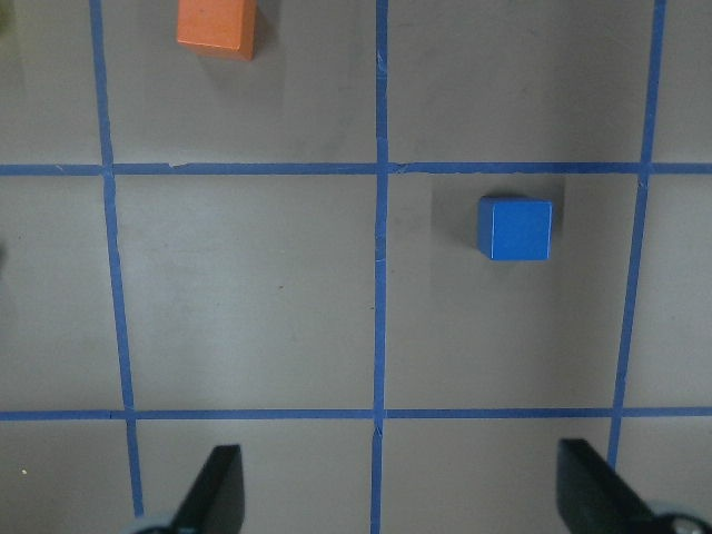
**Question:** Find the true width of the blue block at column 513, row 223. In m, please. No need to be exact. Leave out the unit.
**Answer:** 0.06

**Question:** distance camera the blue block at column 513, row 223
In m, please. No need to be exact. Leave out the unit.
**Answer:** 0.42

